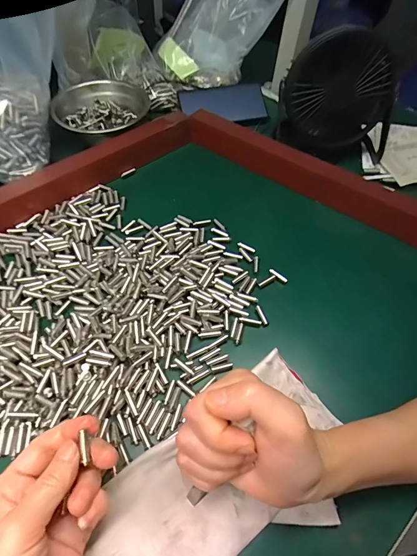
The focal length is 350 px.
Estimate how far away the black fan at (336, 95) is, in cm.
43.2
